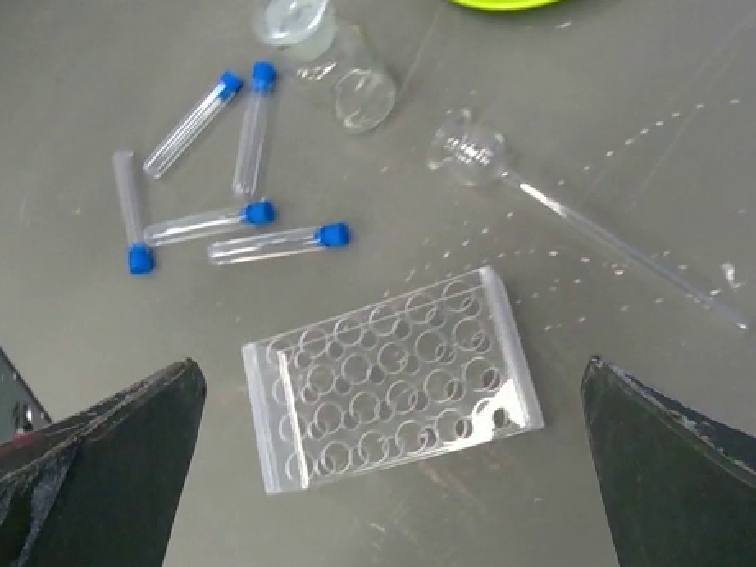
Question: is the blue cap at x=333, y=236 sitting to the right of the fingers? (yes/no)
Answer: no

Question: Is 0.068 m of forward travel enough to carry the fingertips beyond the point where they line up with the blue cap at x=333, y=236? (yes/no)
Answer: no

